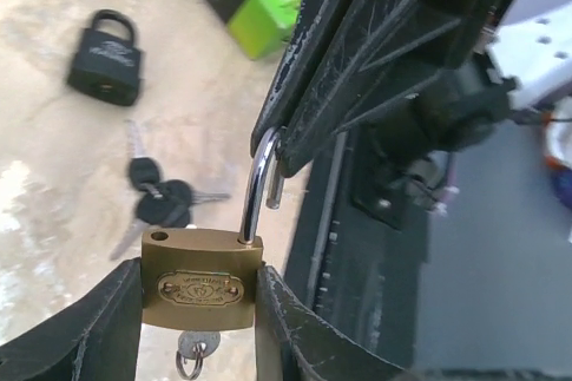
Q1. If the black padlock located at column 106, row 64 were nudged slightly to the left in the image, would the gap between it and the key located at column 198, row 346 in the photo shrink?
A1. No.

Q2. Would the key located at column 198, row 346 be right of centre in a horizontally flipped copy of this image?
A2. Yes.

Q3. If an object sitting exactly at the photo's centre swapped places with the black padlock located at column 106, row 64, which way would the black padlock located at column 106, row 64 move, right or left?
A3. Right.

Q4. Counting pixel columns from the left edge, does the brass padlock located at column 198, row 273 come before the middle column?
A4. Yes.

